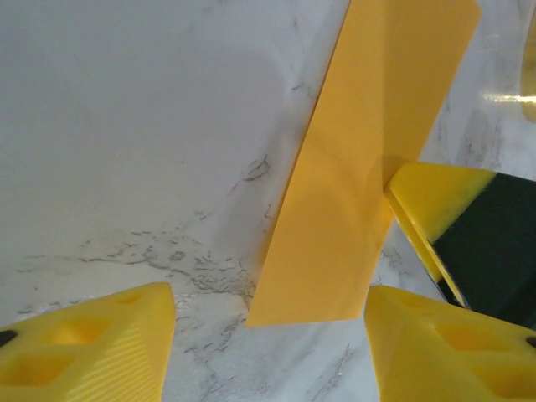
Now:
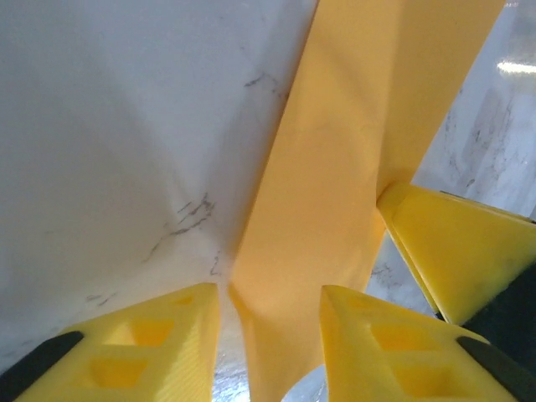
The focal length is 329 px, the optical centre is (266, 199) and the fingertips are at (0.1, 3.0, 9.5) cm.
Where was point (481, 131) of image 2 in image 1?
[473, 144]
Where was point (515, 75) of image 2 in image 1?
[501, 100]
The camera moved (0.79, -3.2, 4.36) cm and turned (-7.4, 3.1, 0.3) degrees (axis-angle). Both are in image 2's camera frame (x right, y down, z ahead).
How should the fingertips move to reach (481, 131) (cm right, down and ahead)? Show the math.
In image 1: (473, 144)
Lens distortion: small
Without the rotation = (473, 144) rotated by (7.4, -3.1, -0.3) degrees = (454, 101)
Disparity in y = 101 - 131 = -30 px
Pixels from centre = 101 - 199 = -98 px
Depth = (focal length * move down - pixels from centre * move ahead) / disparity = (329 * (-3.2) - (-98) * 4.36) / (-30) = (-1052.8 - (-427.28)) / (-30) = -625.52 / (-30) = 20.9 cm
Right of the camera ≈ 13.9 cm
Down from the camera ≈ -4.4 cm
Offset = (right, down, depth) - fingertips = (13.9, -4.4, 20.9) - (0.1, 3.0, 9.5) = (13.8, -7.4, 11.4) cm
If I closed now, would that point be between the fingertips? no
